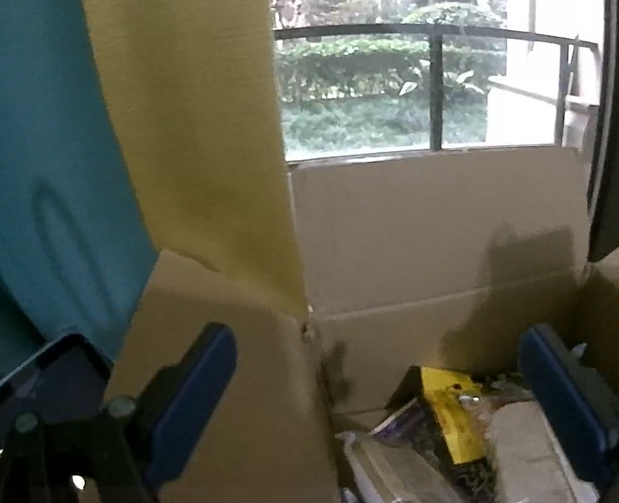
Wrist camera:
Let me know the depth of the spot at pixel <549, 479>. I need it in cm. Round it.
18 cm
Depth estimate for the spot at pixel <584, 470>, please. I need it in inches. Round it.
2 in
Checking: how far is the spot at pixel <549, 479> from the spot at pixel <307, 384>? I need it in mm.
170 mm
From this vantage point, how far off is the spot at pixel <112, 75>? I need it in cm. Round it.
15 cm
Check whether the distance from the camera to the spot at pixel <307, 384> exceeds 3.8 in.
yes
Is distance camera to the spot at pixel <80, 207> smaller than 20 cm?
yes
